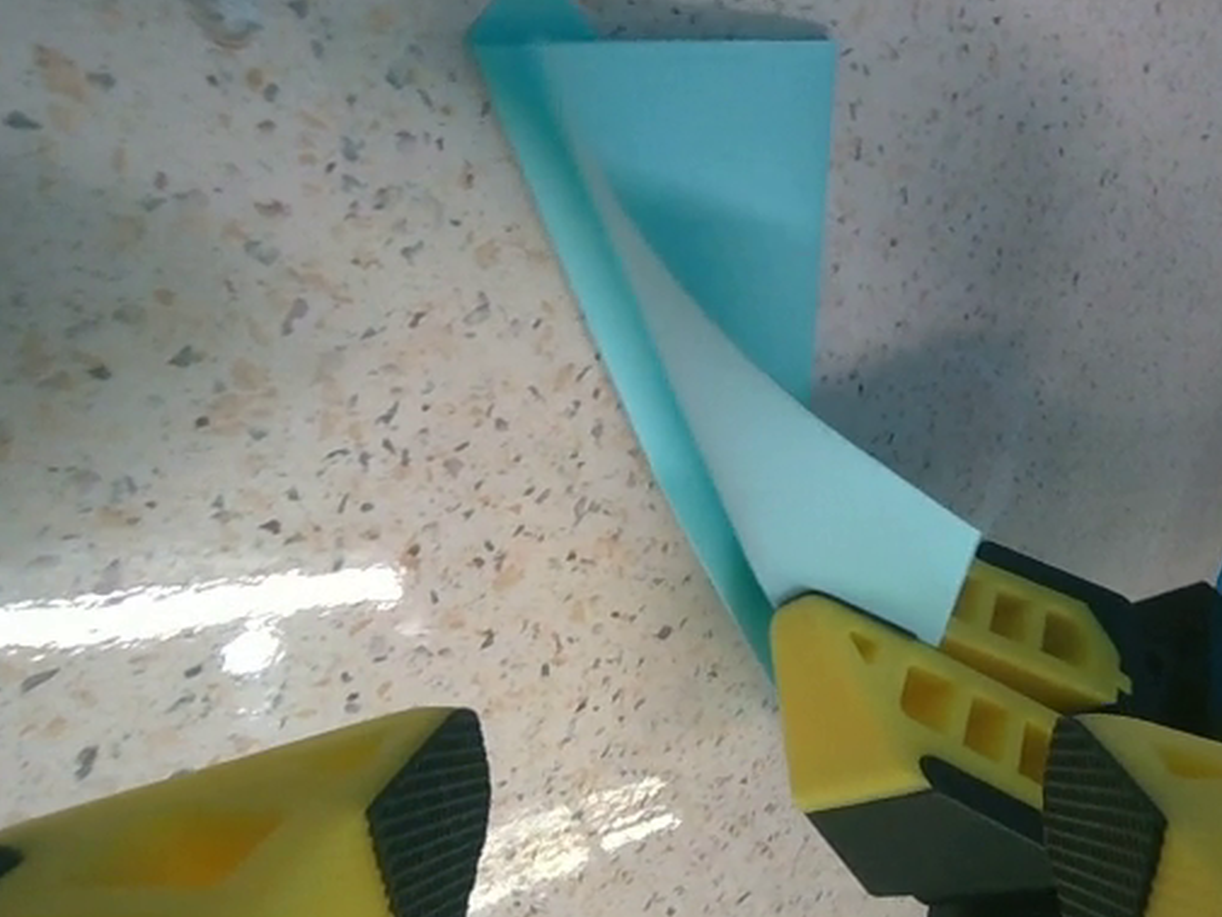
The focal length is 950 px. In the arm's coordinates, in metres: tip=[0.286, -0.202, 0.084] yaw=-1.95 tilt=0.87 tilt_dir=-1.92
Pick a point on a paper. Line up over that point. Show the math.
Paper: at (673, 156)
Spot straight below the gripper: (376, 498)
Error right in the image ≈ 0.060 m
Error up in the image ≈ 0.041 m
Image right, in the arm's axes = (cos(yaw), sin(yaw)) = (cos(-1.95), sin(-1.95)) = (-0.370, -0.929)
Image up, in the arm's axes = (-sin(yaw), cos(yaw)) = (0.929, -0.370)
Move = error right · image right + error up · image up = 0.060 · (-0.370, -0.929) + 0.041 · (0.929, -0.370) = (0.016, -0.071) m
Target = tip + move = (0.286, -0.202) + (0.016, -0.071) = (0.302, -0.273) m
Distance to move = √(0.016² + (-0.071)²) = 0.073 m
Already lined up (within 0.02 m)? 0.073 ≥ 0.02, so no
